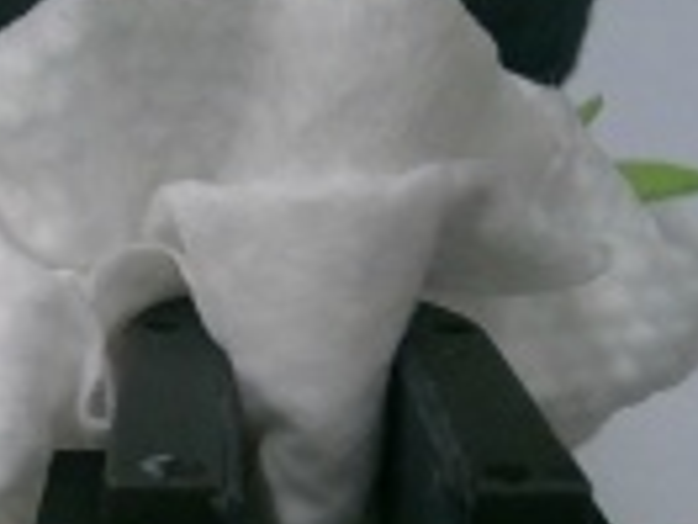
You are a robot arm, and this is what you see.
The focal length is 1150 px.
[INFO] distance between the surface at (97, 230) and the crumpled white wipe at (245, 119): 0.016 m.
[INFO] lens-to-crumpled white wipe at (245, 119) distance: 0.095 m.
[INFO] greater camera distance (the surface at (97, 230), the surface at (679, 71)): The surface at (679, 71).
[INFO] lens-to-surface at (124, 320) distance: 0.098 m.
